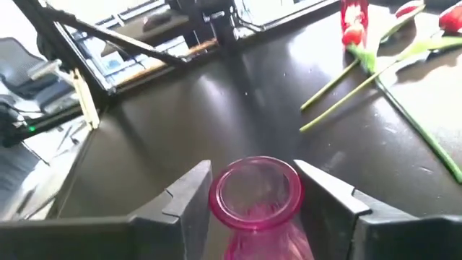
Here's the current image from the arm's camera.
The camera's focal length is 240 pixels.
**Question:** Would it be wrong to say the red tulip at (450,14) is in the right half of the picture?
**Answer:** No

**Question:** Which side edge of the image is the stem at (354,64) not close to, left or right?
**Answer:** Left

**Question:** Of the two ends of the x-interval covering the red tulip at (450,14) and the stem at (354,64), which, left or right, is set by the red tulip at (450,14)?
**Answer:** Right

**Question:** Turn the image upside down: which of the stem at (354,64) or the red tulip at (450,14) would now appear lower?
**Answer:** The red tulip

